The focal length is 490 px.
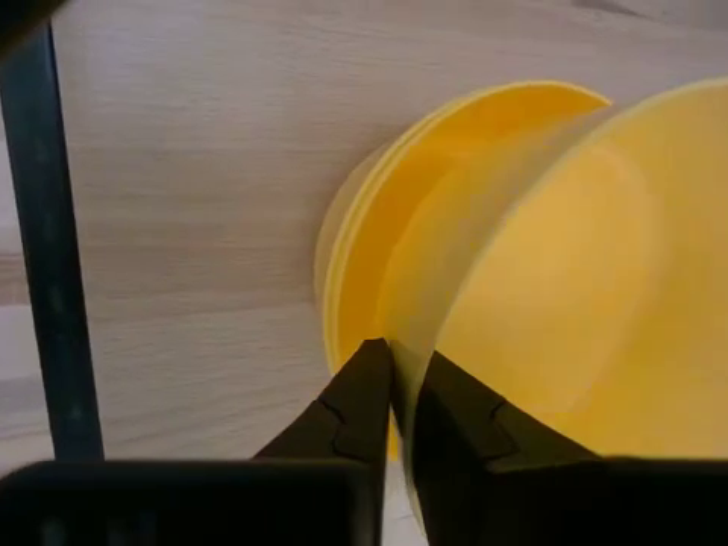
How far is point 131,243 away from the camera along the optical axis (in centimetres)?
13.7

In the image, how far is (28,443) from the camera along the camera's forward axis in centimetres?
28.0

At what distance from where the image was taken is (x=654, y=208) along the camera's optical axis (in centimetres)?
12.4

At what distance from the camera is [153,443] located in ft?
0.508

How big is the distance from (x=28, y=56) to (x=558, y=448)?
0.127m

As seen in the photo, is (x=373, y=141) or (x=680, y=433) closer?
(x=680, y=433)

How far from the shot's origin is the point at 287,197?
0.151 metres

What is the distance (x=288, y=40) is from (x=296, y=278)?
71 millimetres

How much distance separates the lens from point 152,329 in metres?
0.145

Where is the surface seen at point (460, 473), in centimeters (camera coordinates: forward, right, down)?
(6.7, 1.3, 2.7)

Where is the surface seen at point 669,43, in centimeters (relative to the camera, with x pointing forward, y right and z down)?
(19.4, 12.0, -9.0)

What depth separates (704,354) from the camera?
130 millimetres

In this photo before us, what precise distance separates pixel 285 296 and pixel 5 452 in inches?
9.40

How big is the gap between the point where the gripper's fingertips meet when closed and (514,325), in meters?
0.038

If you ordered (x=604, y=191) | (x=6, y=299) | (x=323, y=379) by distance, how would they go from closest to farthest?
1. (x=604, y=191)
2. (x=323, y=379)
3. (x=6, y=299)

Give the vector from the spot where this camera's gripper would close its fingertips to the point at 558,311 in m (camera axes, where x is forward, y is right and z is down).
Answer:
(0.022, 0.044, -0.010)

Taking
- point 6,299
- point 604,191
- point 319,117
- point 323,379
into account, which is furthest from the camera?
point 6,299

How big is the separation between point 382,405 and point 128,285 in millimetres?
98

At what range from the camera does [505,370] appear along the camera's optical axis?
133mm

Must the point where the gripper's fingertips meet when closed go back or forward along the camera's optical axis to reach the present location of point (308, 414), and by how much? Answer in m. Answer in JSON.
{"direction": "back", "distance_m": 0.040}

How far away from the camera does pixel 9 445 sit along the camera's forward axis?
0.907 ft

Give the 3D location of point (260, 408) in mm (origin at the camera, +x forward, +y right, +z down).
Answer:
(166, -35, 46)

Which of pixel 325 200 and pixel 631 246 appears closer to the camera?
pixel 631 246

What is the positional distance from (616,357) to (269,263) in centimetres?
10.6

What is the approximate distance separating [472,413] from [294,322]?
10.0 cm

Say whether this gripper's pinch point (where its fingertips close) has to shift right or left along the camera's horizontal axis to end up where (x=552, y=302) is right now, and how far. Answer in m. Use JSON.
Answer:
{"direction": "right", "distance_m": 0.042}

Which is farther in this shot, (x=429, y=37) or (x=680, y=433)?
(x=429, y=37)
